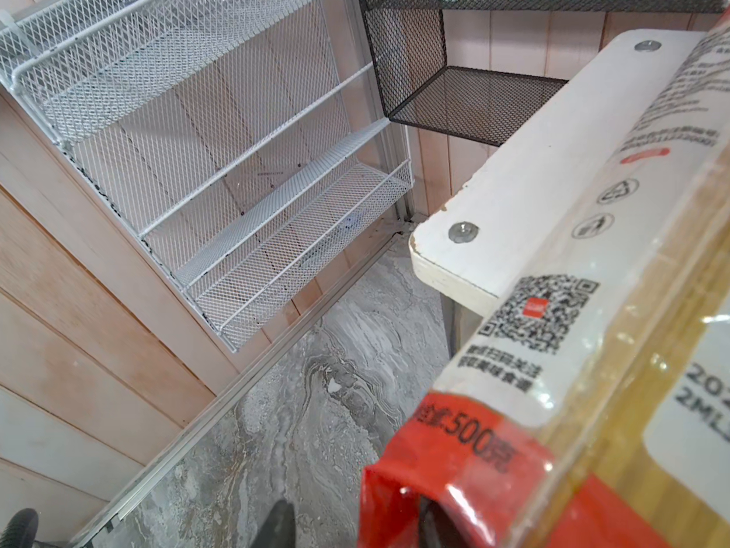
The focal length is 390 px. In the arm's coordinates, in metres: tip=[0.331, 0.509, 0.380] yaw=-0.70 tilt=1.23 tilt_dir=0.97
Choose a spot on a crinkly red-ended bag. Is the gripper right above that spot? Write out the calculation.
Crinkly red-ended bag: pixel (580, 499)
Spot straight below the gripper: (351, 518)
Error right in the image ≈ 0.049 m
Error up in the image ≈ -0.003 m
Image right, in the arm's axes = (cos(yaw), sin(yaw)) = (cos(-0.70), sin(-0.70)) = (0.765, -0.644)
Image up, in the arm's axes = (-sin(yaw), cos(yaw)) = (0.644, 0.765)
Move = error right × image right + error up × image up = 0.049 × (0.765, -0.644) + (-0.003) × (0.644, 0.765) = (0.036, -0.034) m
New position = tip + move = (0.331, 0.509) + (0.036, -0.034) = (0.367, 0.475) m
Distance to move = √(0.036² + (-0.034)²) = 0.050 m
Lined up (within 0.02 m)? 0.050 ≥ 0.02, so no
